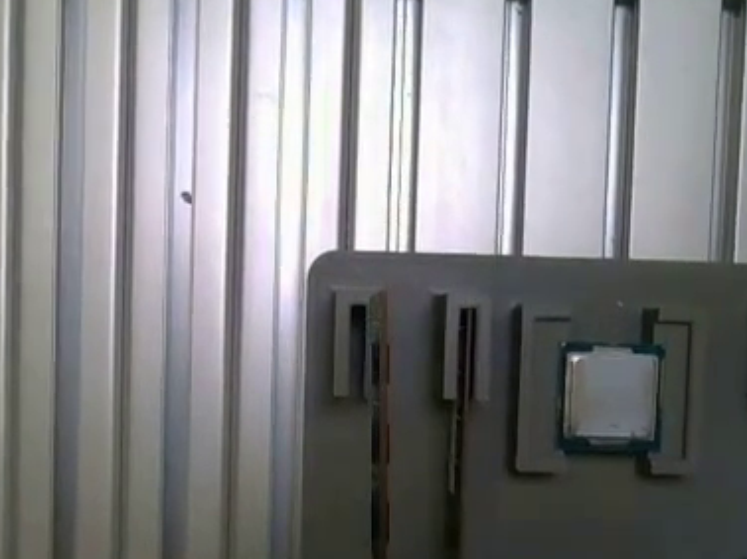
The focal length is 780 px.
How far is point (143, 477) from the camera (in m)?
0.284
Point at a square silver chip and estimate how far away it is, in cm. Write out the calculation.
Position in the image: (609, 396)
Edges: (610, 452), (613, 343)
Apparent span = sqrt((613 - 610)**2 + (452 - 343)**2) = 109 px
Actual span ~ 3.8 cm
Distance = focal length * actual span / apparent span = 780 * 3.8 / 109 = 27.2 cm
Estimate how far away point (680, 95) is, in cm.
28.0
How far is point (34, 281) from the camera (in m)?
0.279
